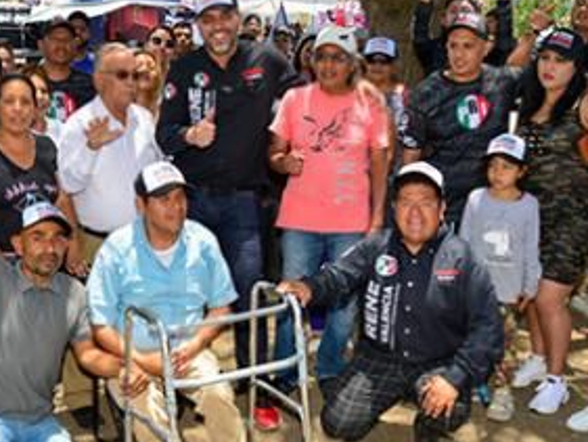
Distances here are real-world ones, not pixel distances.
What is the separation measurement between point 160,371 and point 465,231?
2.06m

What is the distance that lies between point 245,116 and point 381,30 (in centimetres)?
275

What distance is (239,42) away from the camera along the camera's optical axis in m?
5.25

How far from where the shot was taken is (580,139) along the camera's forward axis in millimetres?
5580

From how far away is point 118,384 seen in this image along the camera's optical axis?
4406 millimetres

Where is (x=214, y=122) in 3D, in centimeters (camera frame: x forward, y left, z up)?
(514, 43, 53)

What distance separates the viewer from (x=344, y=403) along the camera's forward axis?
4.98 m

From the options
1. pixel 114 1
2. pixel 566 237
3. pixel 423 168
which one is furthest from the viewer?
pixel 114 1

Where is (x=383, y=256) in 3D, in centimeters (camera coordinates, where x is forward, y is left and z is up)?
(499, -46, -19)

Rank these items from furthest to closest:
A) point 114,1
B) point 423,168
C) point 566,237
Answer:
point 114,1 > point 566,237 > point 423,168

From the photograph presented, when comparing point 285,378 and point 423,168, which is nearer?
point 423,168

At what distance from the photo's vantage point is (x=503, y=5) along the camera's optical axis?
7.37 metres

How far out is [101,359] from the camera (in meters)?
4.39

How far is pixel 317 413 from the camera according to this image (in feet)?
18.4

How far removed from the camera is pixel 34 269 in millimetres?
4383

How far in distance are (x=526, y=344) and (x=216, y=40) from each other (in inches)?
126

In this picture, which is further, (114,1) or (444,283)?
(114,1)

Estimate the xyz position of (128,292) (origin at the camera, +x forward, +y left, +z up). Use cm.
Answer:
(439, 77, -33)

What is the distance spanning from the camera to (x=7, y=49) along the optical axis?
7.98 meters

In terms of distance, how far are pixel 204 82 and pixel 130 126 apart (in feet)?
1.51

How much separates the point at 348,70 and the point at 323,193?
2.21ft

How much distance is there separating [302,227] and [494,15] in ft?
10.3
